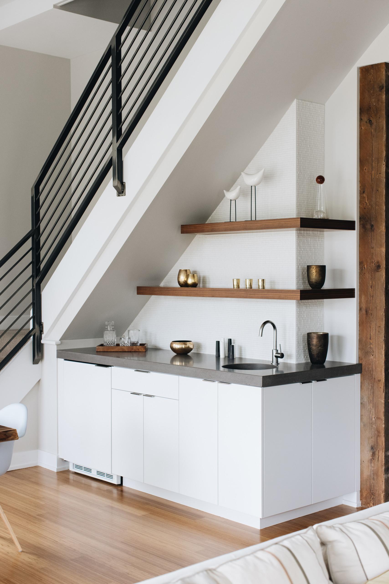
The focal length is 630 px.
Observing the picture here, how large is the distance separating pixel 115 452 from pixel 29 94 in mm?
3571

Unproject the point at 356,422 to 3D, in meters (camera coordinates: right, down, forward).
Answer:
(0.99, 0.80, 3.88)

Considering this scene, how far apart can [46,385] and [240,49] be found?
9.23 feet

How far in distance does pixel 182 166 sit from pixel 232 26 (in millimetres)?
824

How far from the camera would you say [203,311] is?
456cm

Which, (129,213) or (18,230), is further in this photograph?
(18,230)

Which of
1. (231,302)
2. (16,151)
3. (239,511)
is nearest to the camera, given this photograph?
(239,511)

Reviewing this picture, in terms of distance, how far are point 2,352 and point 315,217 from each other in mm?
2578

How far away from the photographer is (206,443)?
3.75 metres

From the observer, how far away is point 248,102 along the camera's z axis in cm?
364

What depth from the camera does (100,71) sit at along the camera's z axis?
13.4ft

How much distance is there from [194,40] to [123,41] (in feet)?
3.19

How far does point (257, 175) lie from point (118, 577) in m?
2.36

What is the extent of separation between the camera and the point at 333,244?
4.03 meters

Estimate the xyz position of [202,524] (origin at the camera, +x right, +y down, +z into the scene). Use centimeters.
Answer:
(5, 131, 358)

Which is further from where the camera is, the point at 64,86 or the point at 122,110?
the point at 64,86

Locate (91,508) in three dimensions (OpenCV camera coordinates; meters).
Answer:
(-0.63, 1.32, 3.88)

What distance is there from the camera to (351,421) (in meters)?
3.86

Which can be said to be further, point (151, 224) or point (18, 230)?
point (18, 230)

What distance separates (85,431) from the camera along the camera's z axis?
4.55m

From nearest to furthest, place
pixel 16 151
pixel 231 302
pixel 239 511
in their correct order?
pixel 239 511, pixel 231 302, pixel 16 151

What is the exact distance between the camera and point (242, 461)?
3.53 m

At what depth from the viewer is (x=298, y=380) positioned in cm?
358
